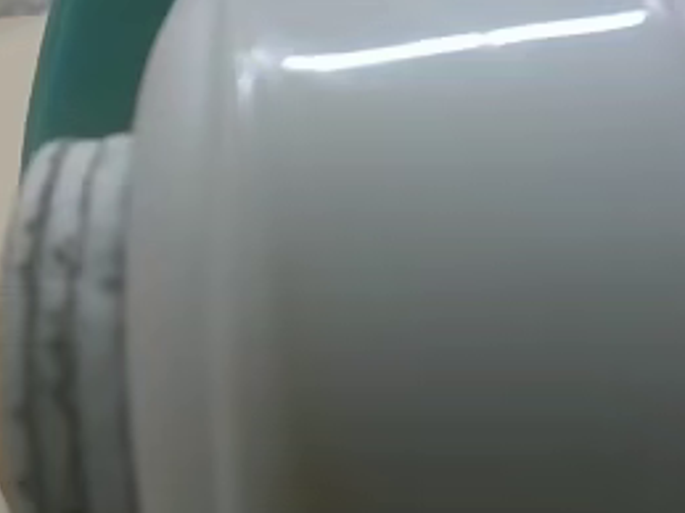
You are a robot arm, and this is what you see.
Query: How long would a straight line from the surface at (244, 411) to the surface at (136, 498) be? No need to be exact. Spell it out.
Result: One centimetre.
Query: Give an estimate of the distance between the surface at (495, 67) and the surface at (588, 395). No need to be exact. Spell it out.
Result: Two centimetres.
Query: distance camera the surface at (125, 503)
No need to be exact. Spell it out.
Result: Six centimetres.
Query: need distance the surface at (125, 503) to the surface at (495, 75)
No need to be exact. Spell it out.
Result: Three centimetres.
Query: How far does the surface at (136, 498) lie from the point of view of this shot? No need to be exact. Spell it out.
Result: Six centimetres.
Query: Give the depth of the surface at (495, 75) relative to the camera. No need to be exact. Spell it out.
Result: Six centimetres.
